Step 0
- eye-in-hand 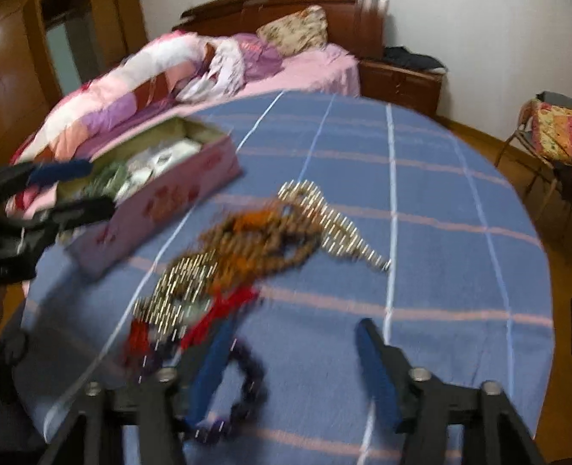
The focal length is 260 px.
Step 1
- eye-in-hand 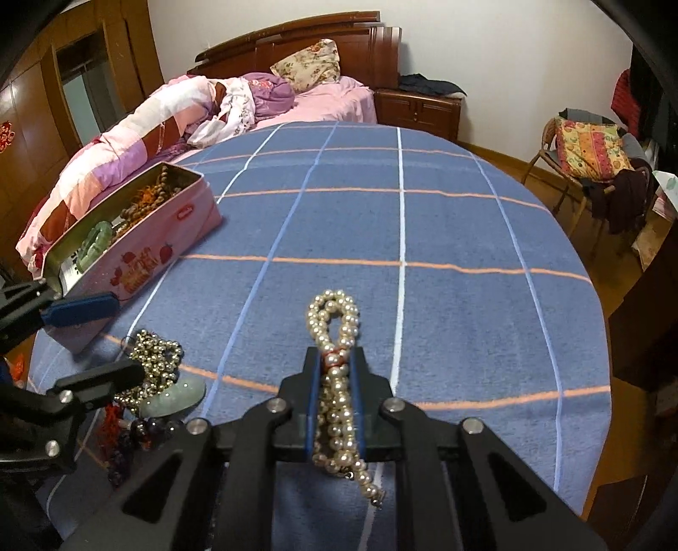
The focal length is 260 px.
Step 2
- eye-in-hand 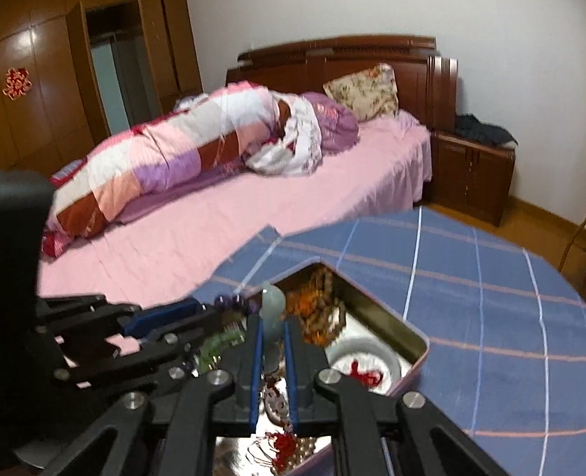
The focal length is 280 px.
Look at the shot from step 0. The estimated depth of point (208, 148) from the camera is twenty-three centimetres.
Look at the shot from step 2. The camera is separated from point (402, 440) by six centimetres.
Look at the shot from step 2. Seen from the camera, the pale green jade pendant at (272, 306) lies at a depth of eleven centimetres.
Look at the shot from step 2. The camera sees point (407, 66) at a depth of one hundred thirty-nine centimetres.
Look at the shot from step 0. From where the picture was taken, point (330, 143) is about thirty centimetres away.
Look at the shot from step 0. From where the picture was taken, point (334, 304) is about sixteen centimetres away.
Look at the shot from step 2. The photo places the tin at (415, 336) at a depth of twenty centimetres.
